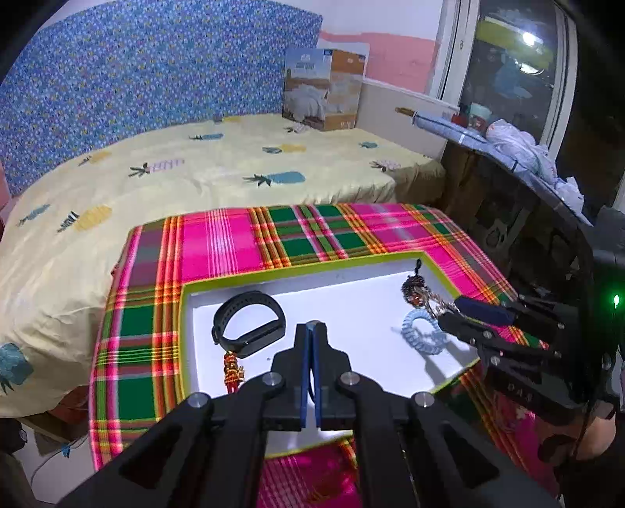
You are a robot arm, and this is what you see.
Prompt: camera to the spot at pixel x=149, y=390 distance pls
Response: That's 0.14 meters.

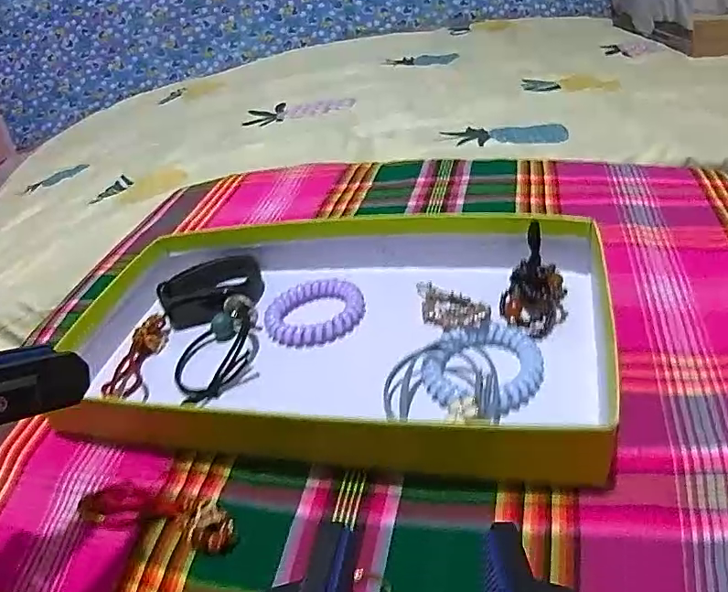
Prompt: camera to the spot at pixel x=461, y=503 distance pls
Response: That's 0.19 meters.

